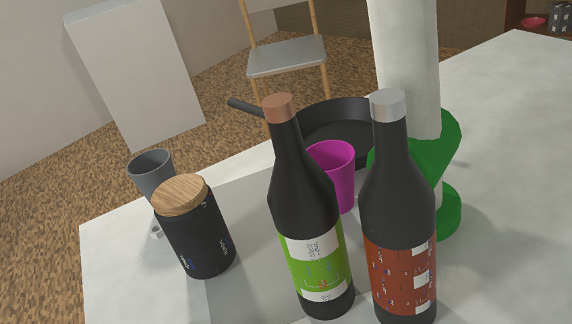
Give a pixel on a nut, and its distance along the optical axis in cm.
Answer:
(156, 231), 72.3 cm

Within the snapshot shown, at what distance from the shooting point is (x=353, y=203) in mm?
681

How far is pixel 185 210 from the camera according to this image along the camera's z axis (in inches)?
21.56

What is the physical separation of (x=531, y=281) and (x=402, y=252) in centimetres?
22.5

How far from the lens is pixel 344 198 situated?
0.653 m

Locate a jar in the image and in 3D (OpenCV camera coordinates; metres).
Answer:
(193, 225), at (-0.126, 0.087, 0.560)

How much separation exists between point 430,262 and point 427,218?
0.066 m

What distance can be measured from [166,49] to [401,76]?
2.283 m

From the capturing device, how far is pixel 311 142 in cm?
86.4

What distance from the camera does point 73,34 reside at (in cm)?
225.3

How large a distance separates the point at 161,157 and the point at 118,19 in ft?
6.139

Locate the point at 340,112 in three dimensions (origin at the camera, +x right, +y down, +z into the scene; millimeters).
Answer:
(120, -110, 909)

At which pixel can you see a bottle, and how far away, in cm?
[398, 220], 38.3 cm

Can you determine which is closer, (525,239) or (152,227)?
(525,239)

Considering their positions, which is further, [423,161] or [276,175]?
[423,161]

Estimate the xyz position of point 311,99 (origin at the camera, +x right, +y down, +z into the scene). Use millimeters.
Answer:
(171, -422, 2782)

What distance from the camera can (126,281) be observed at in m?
0.661

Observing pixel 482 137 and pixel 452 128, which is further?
pixel 482 137

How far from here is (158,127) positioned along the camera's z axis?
8.859 feet

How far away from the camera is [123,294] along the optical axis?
0.640 metres
